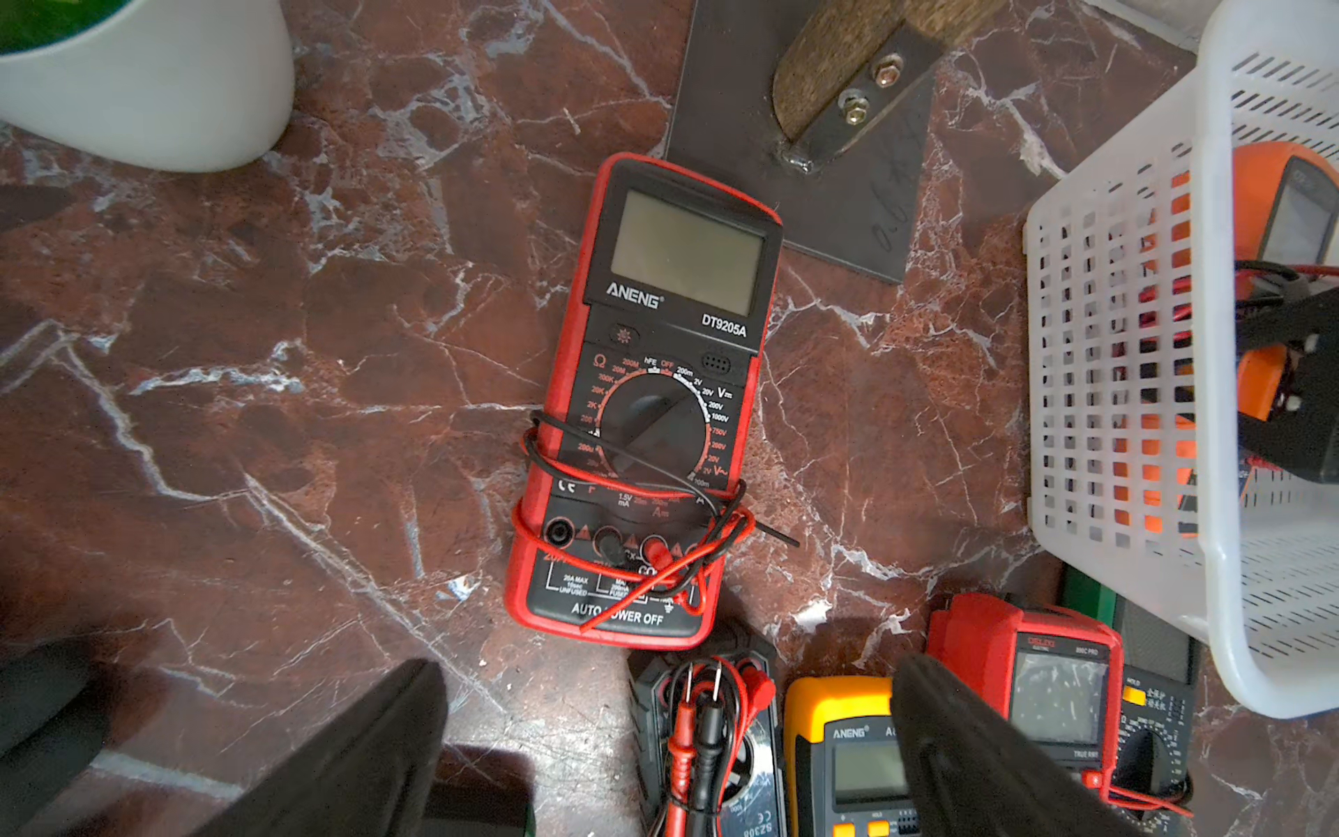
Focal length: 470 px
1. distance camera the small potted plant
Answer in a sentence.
Its depth is about 12.6cm.
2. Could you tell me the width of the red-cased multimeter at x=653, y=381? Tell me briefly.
Close to 8.4cm.
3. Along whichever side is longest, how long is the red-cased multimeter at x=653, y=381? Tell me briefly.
Approximately 18.5cm.
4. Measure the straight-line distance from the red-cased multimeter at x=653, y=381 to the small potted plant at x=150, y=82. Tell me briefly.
Somewhere around 16.4cm.
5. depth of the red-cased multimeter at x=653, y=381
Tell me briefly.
Roughly 19.1cm.
